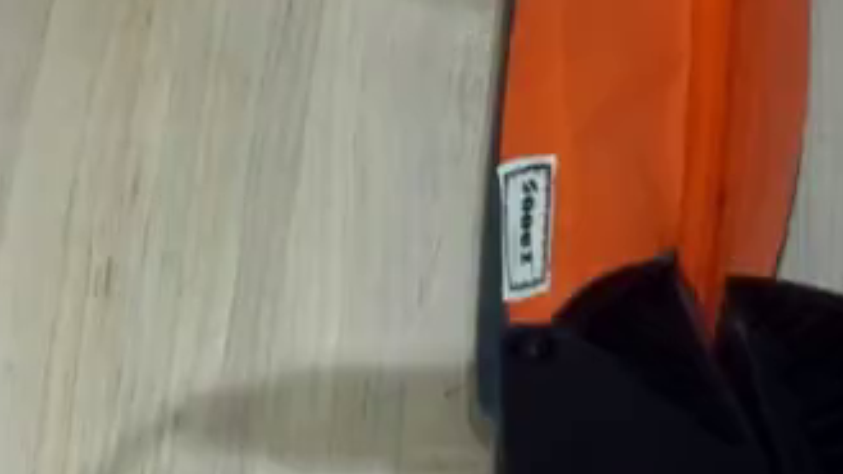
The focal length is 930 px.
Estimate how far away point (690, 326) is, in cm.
14.9
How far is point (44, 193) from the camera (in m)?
0.303
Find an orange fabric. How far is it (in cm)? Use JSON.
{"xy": [657, 62], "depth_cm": 21.0}
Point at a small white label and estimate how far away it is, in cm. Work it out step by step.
Location: (526, 172)
Opposite edges: (526, 157), (526, 298)
Apparent span = 298 − 157 = 141 px
Physical span ≈ 3.5 cm
Depth = focal length × physical span / apparent span = 930 × 3.5 / 141 = 23.1 cm
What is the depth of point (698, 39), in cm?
20.5
